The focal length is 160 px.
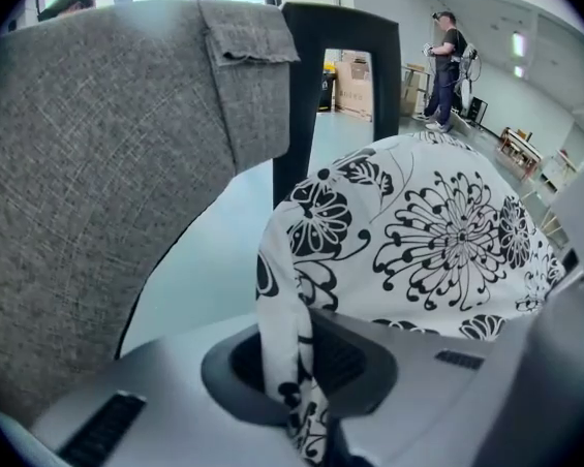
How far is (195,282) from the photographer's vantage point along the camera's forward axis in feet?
1.580

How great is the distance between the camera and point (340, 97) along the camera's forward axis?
1.660 m

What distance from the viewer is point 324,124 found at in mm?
1490

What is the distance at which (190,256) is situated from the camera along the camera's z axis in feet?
1.818

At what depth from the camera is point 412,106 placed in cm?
170.7

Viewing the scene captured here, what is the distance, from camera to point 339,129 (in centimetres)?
137.4

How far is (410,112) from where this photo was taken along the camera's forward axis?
1.720m

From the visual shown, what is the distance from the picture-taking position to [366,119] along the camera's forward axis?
1.534 metres
